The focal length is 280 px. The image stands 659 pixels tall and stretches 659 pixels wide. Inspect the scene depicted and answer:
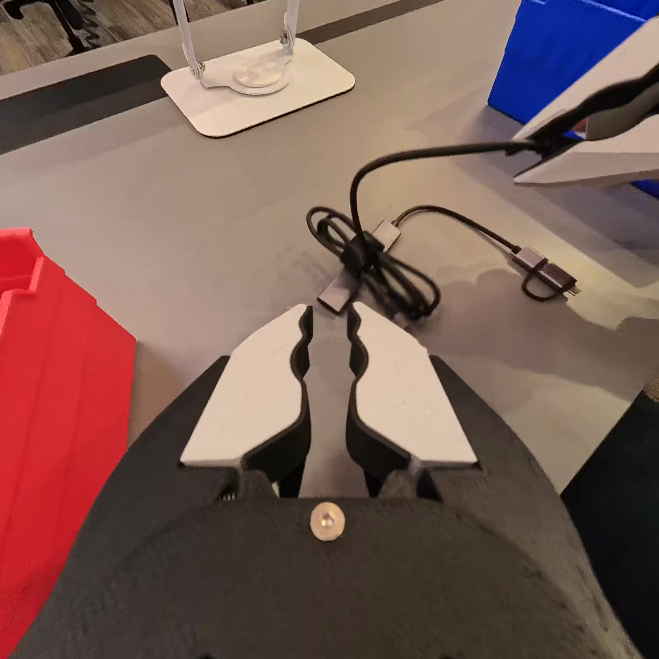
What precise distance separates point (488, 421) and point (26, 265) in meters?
0.215

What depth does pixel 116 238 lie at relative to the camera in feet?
0.850

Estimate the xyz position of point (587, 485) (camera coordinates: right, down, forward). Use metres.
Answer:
(0.213, 0.129, 0.228)

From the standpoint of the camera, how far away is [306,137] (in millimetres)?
326

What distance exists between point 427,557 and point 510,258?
10.88 inches

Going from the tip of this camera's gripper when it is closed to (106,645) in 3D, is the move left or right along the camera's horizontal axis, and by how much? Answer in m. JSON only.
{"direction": "left", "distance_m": 0.030}

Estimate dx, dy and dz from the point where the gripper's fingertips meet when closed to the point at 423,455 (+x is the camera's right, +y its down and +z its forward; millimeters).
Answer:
(21, 39, -79)

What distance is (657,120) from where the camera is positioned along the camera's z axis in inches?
4.63

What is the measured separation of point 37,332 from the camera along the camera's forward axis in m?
0.123

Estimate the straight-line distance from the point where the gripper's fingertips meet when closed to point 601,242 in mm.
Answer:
291

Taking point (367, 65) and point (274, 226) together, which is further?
point (367, 65)

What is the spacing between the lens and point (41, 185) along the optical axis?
0.288 metres

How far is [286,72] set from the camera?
372mm

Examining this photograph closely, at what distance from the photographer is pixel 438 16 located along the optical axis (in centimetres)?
46.7

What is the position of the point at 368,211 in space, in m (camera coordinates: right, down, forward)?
(0.039, -0.118, 0.277)

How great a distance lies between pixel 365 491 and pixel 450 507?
14.2 centimetres

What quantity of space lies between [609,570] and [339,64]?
0.625m

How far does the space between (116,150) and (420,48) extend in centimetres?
45.4

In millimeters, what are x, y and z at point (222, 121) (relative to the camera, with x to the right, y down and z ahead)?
(-128, -250, 332)

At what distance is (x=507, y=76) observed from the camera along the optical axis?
0.321m

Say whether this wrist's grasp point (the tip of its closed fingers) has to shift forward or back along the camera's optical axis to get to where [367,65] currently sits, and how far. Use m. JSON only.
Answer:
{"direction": "forward", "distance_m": 0.255}

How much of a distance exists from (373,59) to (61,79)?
432mm

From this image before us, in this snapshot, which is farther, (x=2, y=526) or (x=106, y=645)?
(x=2, y=526)

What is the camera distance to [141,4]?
6.983 feet

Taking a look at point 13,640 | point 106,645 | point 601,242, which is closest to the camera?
point 106,645

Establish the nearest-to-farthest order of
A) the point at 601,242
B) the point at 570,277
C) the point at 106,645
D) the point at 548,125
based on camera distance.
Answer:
the point at 106,645 < the point at 548,125 < the point at 570,277 < the point at 601,242
